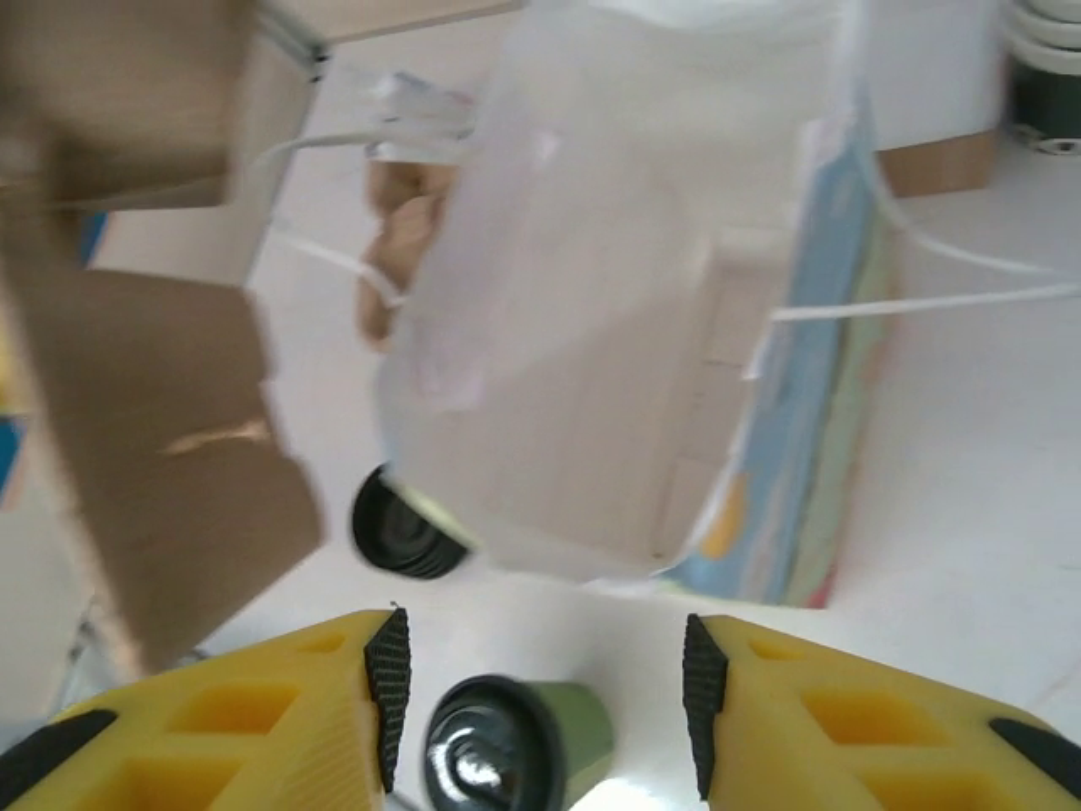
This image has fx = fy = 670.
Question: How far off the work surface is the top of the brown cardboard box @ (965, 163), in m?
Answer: 0.045 m

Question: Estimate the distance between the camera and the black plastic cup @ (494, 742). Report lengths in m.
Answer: 0.343 m

